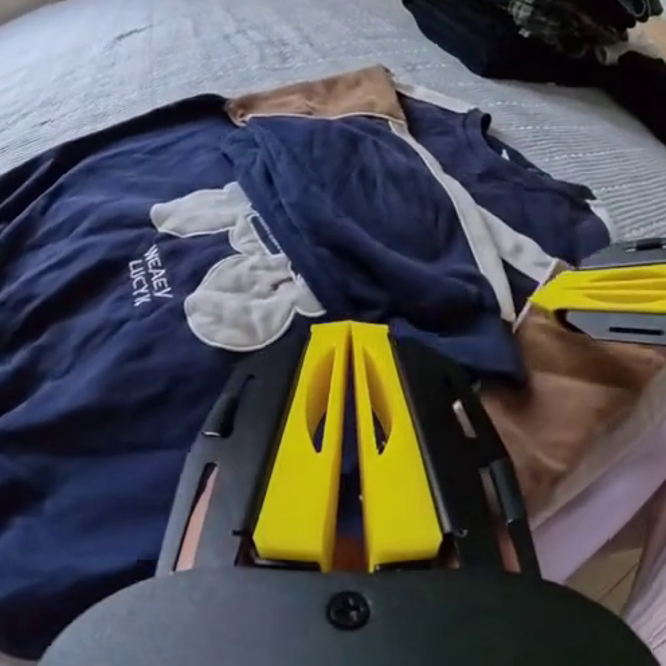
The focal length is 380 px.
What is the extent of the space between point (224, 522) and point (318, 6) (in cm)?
101.9

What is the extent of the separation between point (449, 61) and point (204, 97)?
434 millimetres

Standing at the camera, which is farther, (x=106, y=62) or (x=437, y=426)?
(x=106, y=62)

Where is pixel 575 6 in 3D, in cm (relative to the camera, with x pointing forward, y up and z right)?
(38.9, 53.7, 39.2)

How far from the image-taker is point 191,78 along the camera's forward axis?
0.464 meters

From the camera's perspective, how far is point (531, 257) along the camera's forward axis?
0.277m

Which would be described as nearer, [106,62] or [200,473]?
[200,473]

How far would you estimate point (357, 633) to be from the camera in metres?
0.044

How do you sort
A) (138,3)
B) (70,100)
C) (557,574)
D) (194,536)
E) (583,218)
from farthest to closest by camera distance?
(138,3), (70,100), (583,218), (557,574), (194,536)

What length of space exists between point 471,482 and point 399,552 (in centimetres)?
2.1

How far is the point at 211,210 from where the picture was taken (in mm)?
293

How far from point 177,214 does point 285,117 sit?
16.4cm

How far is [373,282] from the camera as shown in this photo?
0.253 metres

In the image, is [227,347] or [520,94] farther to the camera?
[520,94]

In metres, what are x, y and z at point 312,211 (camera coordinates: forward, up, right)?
(0.274, 0.091, -0.016)

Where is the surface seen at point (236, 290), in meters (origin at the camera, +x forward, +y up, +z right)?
(0.255, 0.029, -0.066)

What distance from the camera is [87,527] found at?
17.0 cm

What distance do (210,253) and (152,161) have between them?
169 mm

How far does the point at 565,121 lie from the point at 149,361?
2.060 feet

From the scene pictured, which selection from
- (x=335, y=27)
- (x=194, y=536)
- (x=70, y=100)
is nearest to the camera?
(x=194, y=536)

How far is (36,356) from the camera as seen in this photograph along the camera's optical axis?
222mm

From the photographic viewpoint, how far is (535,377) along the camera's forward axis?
0.230 m

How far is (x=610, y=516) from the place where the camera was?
0.205 m
